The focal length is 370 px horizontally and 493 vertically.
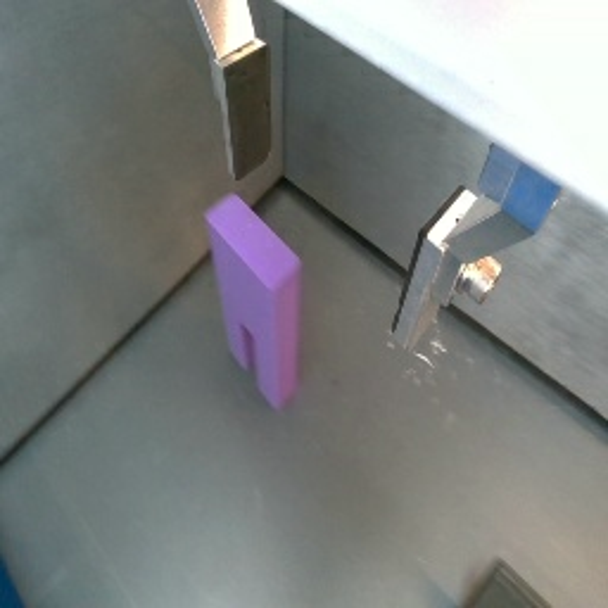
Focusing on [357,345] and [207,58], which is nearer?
[357,345]

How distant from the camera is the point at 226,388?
262mm

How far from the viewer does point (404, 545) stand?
8.60 inches

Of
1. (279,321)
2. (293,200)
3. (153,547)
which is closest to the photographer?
(279,321)

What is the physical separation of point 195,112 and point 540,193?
0.272 meters

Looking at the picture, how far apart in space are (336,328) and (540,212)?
0.666 feet

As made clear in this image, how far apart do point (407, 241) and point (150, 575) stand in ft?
0.814

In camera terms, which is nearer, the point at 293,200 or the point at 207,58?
the point at 207,58

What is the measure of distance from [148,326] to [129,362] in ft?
0.082

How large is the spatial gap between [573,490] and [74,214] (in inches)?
13.91

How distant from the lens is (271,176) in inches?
13.55

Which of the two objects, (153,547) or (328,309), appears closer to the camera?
(153,547)

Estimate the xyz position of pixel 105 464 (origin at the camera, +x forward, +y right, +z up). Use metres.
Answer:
(0.237, -0.123, -0.076)

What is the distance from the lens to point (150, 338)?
27.9 cm

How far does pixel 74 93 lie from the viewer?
0.248 meters

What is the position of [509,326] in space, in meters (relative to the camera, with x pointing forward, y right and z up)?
(0.267, 0.154, -0.011)

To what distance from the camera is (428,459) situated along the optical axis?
241mm

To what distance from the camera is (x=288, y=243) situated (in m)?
0.325

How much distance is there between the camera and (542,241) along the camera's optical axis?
10.13 inches

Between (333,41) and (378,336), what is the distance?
19.6 cm

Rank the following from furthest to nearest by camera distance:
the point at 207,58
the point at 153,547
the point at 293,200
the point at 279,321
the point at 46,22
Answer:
the point at 293,200 → the point at 207,58 → the point at 46,22 → the point at 153,547 → the point at 279,321

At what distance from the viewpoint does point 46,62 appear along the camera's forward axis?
0.239 m

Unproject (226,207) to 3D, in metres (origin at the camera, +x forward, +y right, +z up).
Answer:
(0.199, -0.037, 0.040)
